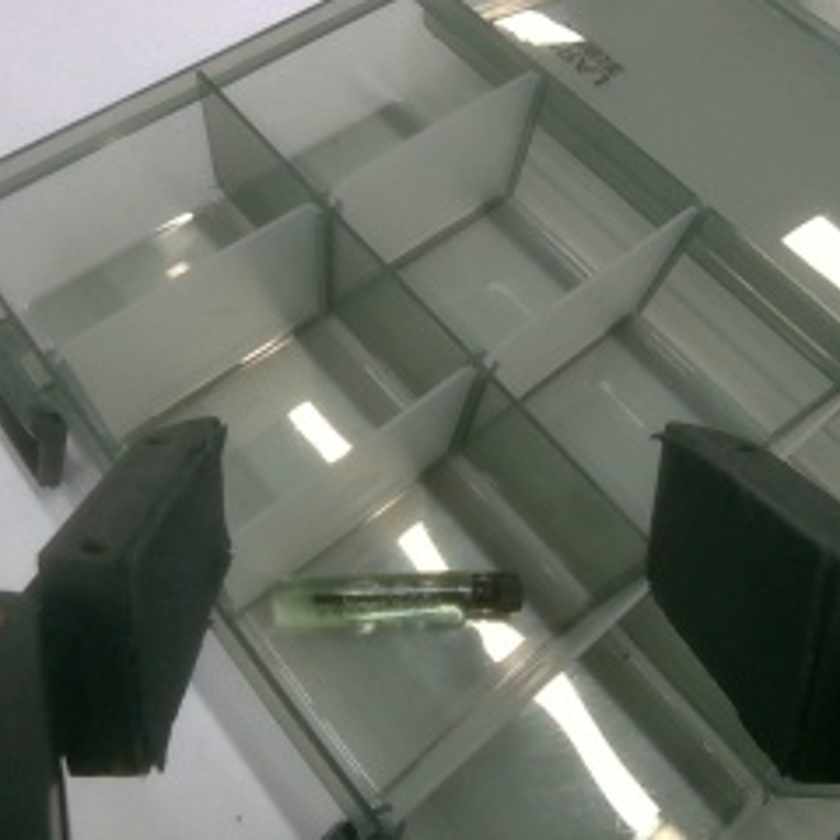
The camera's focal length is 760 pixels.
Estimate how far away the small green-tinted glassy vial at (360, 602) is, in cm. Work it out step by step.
Actual span ≈ 5.5 cm
Edge pixels: (263, 607), (522, 596)
Apparent span = √((522 − 263)² + (607 − 596)²) = 259 px
Depth = focal length × actual span / apparent span = 760 × 5.5 / 259 = 16.1 cm
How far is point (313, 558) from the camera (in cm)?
16.3
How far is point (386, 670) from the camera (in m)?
0.16
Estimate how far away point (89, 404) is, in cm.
13.6
